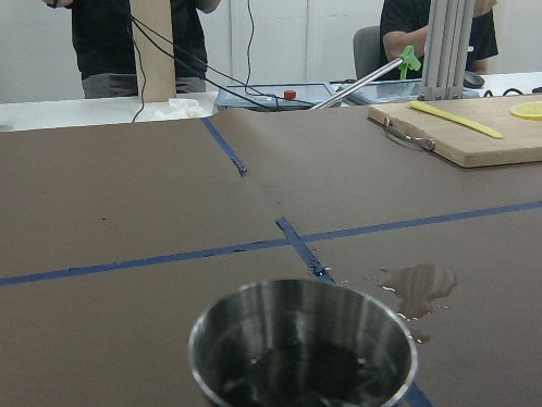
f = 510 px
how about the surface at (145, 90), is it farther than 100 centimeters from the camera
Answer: Yes
